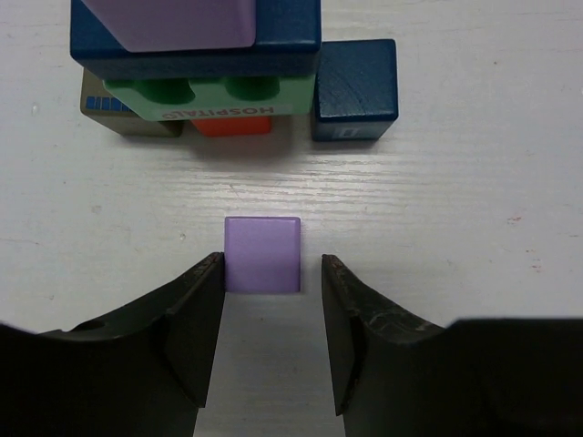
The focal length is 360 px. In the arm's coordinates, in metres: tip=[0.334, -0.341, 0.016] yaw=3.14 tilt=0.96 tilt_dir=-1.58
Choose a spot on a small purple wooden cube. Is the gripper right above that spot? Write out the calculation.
Small purple wooden cube: at (152, 25)
Where the gripper would land: (271, 262)
Offset right in the picture ≈ -0.022 m
Offset up in the picture ≈ 0.051 m
Picture right, in the arm's axes = (cos(yaw), sin(yaw)) = (cos(3.14), sin(3.14)) = (-1.000, 0.002)
Picture up, in the arm's axes = (-sin(yaw), cos(yaw)) = (-0.002, -1.000)
Move = offset right · picture right + offset up · picture up = -0.022 · (-1.000, 0.002) + 0.051 · (-0.002, -1.000) = (0.022, -0.051) m
Goal = tip + move = (0.334, -0.341) + (0.022, -0.051) = (0.356, -0.392) m
Length of the move = √(0.022² + (-0.051)²) = 0.056 m
Lined up (within 0.02 m)? 0.056 ≥ 0.02, so no
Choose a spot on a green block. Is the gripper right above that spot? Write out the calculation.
Green block: at (167, 99)
Where the gripper would land: (271, 262)
Offset right in the picture ≈ -0.031 m
Offset up in the picture ≈ 0.051 m
Picture right, in the arm's axes = (cos(yaw), sin(yaw)) = (cos(3.14), sin(3.14)) = (-1.000, 0.002)
Picture up, in the arm's axes = (-sin(yaw), cos(yaw)) = (-0.002, -1.000)
Move = offset right · picture right + offset up · picture up = -0.031 · (-1.000, 0.002) + 0.051 · (-0.002, -1.000) = (0.031, -0.051) m
Goal = tip + move = (0.334, -0.341) + (0.031, -0.051) = (0.365, -0.392) m
Length of the move = √(0.031² + (-0.051)²) = 0.060 m
Lined up (within 0.02 m)? 0.060 ≥ 0.02, so no
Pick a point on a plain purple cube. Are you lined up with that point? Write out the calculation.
Plain purple cube: at (261, 245)
Where the gripper would land: (271, 262)
Offset right in the picture ≈ -0.004 m
Offset up in the picture ≈ 0.007 m
Picture right, in the arm's axes = (cos(yaw), sin(yaw)) = (cos(3.14), sin(3.14)) = (-1.000, 0.002)
Picture up, in the arm's axes = (-sin(yaw), cos(yaw)) = (-0.002, -1.000)
Move = offset right · picture right + offset up · picture up = -0.004 · (-1.000, 0.002) + 0.007 · (-0.002, -1.000) = (0.004, -0.007) m
Goal = tip + move = (0.334, -0.341) + (0.004, -0.007) = (0.338, -0.348) m
Length of the move = √(0.004² + (-0.007)²) = 0.008 m
Lined up (within 0.02 m)? 0.008 < 0.02, so yes
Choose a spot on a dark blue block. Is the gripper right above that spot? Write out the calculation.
Dark blue block: at (288, 41)
Where the gripper would land: (271, 262)
Offset right in the picture ≈ 0.006 m
Offset up in the picture ≈ 0.054 m
Picture right, in the arm's axes = (cos(yaw), sin(yaw)) = (cos(3.14), sin(3.14)) = (-1.000, 0.002)
Picture up, in the arm's axes = (-sin(yaw), cos(yaw)) = (-0.002, -1.000)
Move = offset right · picture right + offset up · picture up = 0.006 · (-1.000, 0.002) + 0.054 · (-0.002, -1.000) = (-0.006, -0.054) m
Goal = tip + move = (0.334, -0.341) + (-0.006, -0.054) = (0.328, -0.395) m
Length of the move = √((-0.006)² + (-0.054)²) = 0.054 m
Lined up (within 0.02 m)? 0.054 ≥ 0.02, so no
